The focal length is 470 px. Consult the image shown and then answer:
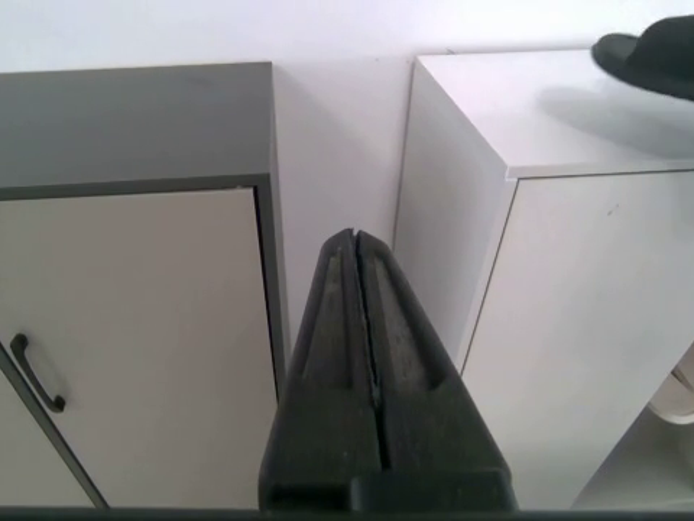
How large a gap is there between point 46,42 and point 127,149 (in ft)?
0.82

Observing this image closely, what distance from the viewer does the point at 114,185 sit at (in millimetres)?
307

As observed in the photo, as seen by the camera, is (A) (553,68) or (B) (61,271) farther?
(A) (553,68)

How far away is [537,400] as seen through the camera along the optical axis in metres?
0.53

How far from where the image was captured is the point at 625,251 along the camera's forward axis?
0.39 meters

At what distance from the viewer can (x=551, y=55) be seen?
0.55m

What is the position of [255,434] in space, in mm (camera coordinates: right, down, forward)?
(-98, 185, 501)

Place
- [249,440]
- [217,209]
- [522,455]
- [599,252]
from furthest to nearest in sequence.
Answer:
[522,455], [249,440], [599,252], [217,209]

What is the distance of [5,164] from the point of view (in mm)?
325

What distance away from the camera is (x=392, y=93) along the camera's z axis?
56.5 cm

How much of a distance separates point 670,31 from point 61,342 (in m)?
0.50

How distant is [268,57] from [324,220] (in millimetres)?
230

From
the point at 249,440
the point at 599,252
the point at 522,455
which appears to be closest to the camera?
the point at 599,252

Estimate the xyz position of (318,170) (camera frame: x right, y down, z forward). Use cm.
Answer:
(-3.7, -11.6, 61.8)

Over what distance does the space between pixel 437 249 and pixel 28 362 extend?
0.40 meters

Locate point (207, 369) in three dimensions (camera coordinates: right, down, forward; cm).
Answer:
(-12.5, 9.8, 42.2)

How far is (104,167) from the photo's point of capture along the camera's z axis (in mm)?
321

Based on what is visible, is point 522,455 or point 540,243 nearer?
point 540,243

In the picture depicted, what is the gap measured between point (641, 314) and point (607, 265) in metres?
0.09

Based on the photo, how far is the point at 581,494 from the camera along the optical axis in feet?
2.56

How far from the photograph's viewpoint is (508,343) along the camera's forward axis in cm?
45.1

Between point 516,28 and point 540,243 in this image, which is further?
point 516,28

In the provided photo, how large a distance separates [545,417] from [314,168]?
1.327 feet
